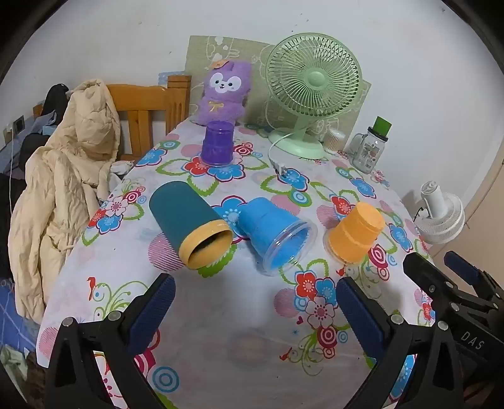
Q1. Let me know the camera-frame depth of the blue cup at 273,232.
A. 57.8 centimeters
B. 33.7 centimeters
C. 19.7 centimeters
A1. C

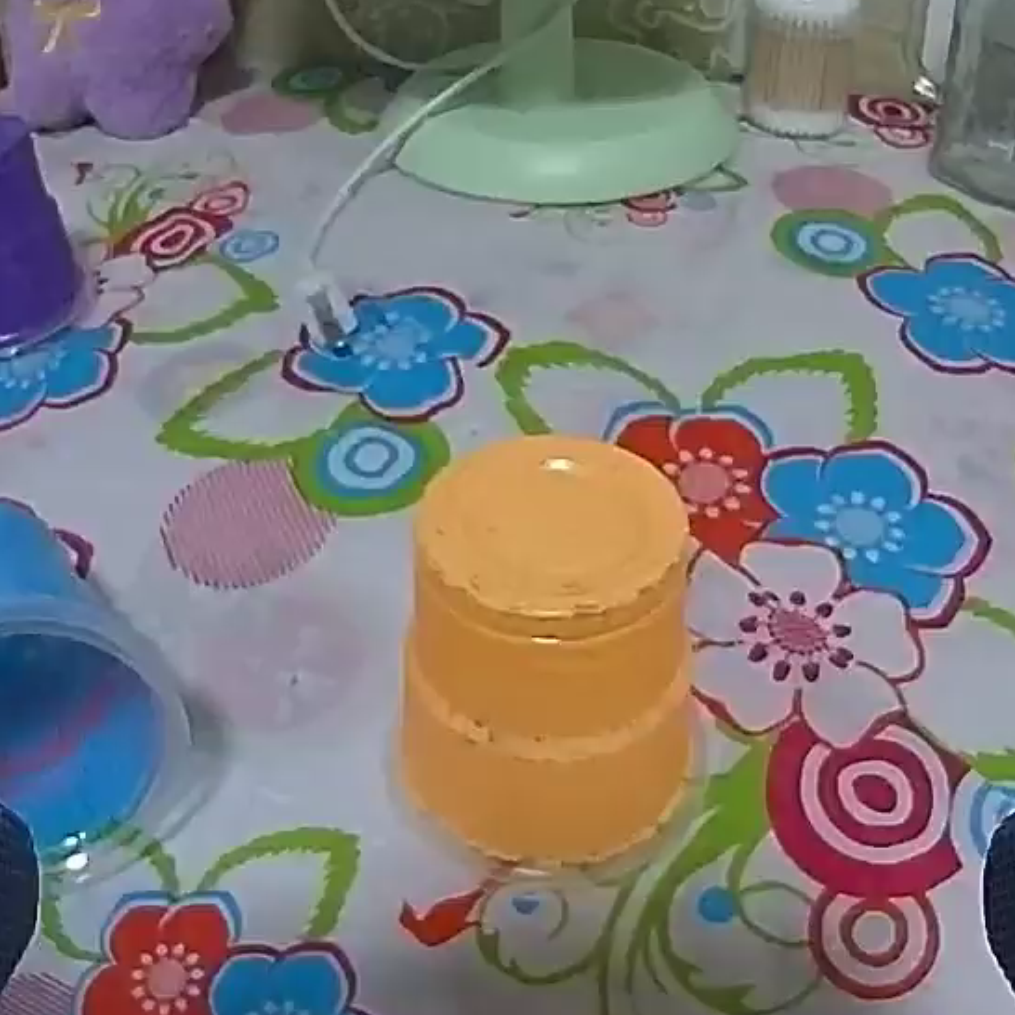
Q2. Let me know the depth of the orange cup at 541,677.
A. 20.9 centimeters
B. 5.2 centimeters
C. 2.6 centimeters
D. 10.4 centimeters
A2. A

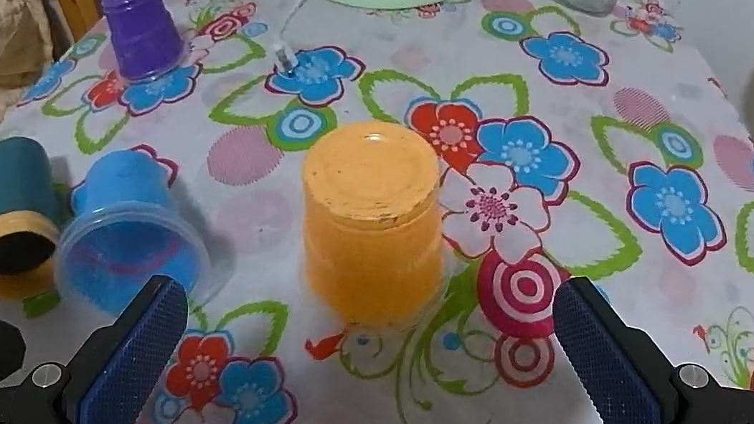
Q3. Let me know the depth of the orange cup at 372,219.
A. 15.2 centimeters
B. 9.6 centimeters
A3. A

